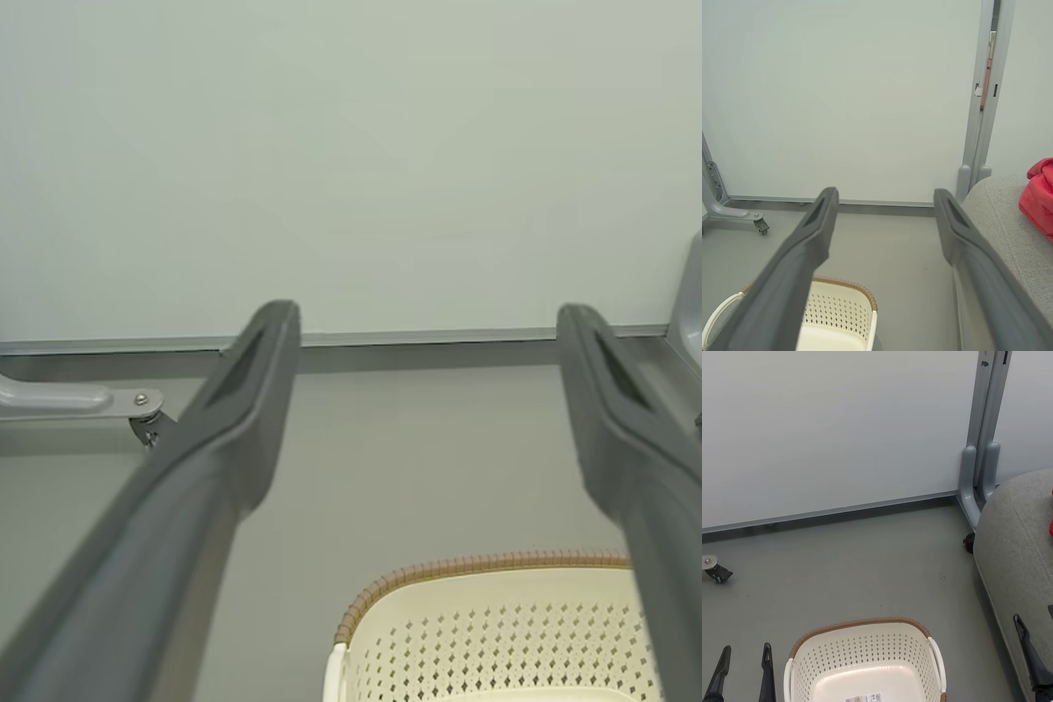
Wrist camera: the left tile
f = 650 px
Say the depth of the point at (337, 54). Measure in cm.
68.4 centimeters.
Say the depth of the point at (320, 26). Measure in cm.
66.7 centimeters.
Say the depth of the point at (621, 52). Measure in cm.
69.8 centimeters.
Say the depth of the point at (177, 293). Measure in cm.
83.5 centimeters.
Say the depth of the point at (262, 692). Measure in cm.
58.5 centimeters.
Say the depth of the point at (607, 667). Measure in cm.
54.5 centimeters.
